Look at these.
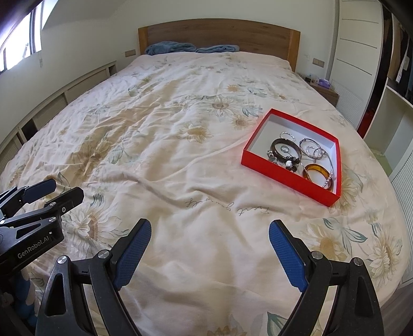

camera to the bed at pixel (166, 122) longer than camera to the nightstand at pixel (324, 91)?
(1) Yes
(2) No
2
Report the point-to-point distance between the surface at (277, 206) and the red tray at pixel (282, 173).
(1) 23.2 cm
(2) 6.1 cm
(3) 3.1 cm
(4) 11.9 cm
2
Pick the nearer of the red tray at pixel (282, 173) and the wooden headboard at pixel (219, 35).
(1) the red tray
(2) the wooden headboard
1
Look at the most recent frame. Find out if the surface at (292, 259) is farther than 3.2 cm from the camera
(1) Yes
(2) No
1
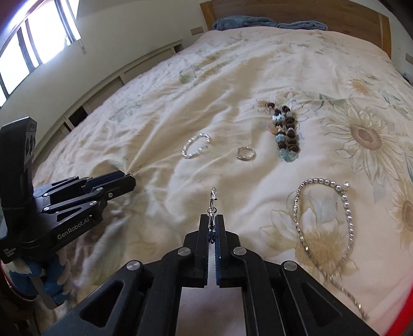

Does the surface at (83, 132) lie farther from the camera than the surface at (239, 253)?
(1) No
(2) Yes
2
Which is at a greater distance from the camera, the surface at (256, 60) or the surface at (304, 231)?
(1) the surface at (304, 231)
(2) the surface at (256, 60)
2
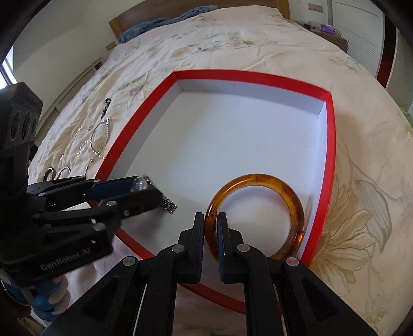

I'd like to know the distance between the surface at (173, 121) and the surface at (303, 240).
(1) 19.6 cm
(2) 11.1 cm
1
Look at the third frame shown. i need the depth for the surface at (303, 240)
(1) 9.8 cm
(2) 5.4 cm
1
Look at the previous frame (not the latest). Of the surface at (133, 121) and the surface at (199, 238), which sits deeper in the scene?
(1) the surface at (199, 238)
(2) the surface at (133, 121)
2
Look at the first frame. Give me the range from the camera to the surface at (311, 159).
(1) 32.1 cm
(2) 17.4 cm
1
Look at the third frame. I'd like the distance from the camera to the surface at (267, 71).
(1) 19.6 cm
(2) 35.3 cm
1
